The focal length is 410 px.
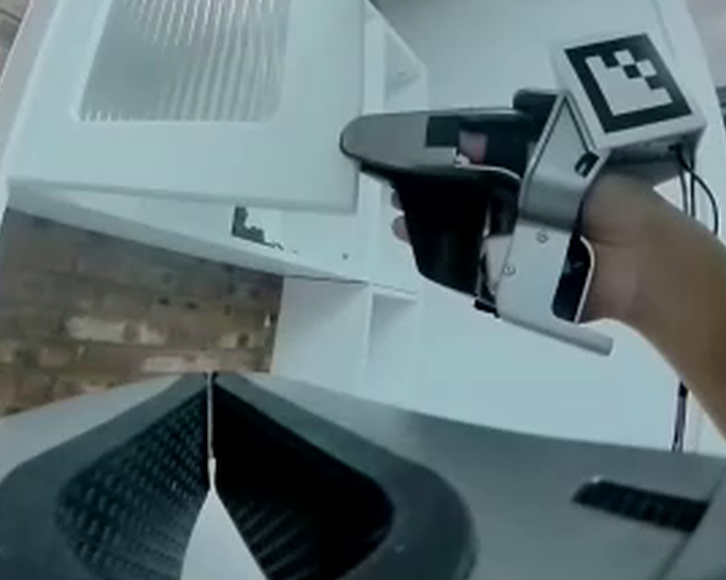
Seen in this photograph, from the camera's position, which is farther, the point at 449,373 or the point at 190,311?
the point at 449,373

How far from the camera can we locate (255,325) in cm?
103.9

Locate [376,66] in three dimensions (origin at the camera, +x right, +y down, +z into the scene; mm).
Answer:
(60, -522, 902)

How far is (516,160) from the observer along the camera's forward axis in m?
0.209

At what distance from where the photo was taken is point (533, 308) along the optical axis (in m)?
0.204

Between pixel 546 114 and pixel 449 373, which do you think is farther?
pixel 449 373

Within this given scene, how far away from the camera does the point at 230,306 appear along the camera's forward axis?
3.119ft

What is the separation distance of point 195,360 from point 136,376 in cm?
15.5

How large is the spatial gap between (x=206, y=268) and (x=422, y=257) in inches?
27.84

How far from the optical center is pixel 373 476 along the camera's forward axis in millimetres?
72

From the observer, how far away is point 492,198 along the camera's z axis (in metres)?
0.244

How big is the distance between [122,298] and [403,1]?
5.583 feet

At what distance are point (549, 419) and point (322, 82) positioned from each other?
1.218 meters

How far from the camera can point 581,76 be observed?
18.6 cm

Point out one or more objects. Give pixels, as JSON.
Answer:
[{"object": "ribbed glass pane", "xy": [206, 9]}]

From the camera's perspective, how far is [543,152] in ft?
0.612

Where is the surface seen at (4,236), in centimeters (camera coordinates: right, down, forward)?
(-54.3, -5.4, 46.6)

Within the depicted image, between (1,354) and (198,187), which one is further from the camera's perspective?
(1,354)
